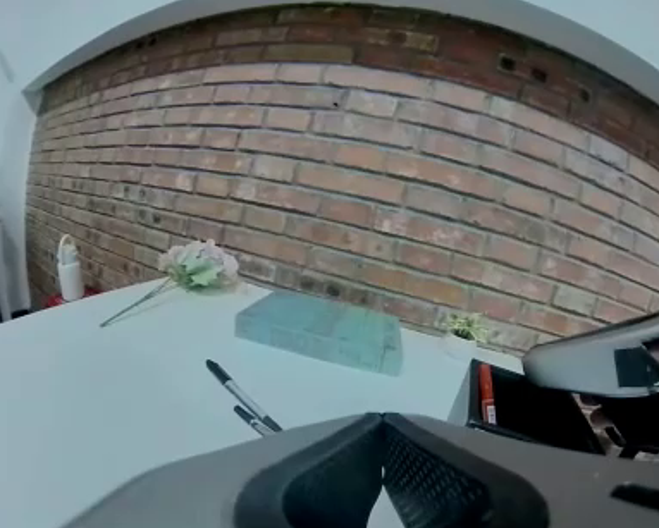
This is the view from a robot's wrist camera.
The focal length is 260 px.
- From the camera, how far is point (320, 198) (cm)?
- 56.8 centimeters
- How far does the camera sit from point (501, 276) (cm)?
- 46.6 centimeters
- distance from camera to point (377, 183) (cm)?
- 52.7 centimeters
